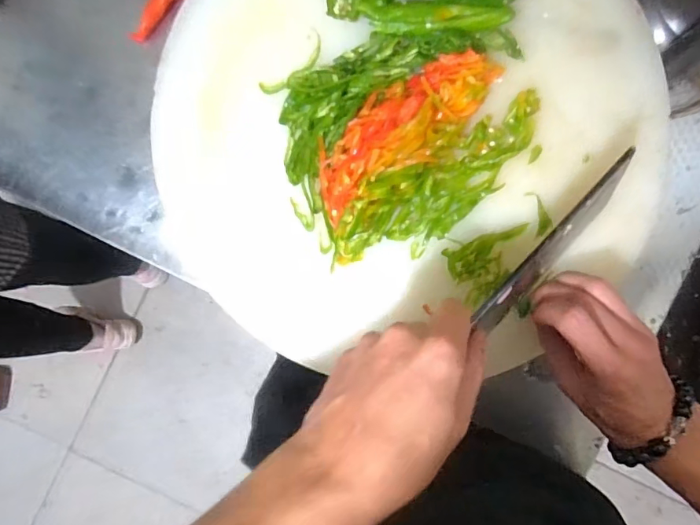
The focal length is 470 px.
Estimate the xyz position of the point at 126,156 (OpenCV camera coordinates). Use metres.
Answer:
(-0.227, -0.111, 0.512)

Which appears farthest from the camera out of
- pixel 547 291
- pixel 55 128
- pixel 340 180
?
pixel 55 128

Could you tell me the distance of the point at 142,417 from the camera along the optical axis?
139.1 cm

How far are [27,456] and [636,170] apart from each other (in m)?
1.66

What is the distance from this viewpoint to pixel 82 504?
56.01 inches

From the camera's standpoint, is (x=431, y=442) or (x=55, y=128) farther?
(x=55, y=128)

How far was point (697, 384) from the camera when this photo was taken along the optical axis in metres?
0.61

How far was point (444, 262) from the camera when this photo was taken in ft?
1.21

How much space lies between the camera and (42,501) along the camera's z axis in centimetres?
142.8

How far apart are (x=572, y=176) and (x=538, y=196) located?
0.107ft

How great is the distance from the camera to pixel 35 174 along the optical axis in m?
0.54

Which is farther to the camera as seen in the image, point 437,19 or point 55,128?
point 55,128

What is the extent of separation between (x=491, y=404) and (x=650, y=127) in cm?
37.1

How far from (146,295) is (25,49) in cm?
89.9

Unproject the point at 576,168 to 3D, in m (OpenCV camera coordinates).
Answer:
(0.186, -0.077, 0.356)

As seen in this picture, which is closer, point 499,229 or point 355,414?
point 355,414

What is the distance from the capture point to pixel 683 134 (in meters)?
0.45

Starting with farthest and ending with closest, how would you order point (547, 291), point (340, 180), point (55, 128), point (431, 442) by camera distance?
point (55, 128), point (340, 180), point (547, 291), point (431, 442)

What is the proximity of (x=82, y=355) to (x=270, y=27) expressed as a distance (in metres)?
1.30

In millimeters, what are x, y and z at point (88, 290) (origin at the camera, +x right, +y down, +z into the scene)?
(-698, 72, 1373)

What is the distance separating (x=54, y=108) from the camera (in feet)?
1.72

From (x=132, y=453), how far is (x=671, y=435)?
1434 millimetres

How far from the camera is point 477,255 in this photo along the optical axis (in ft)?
1.20
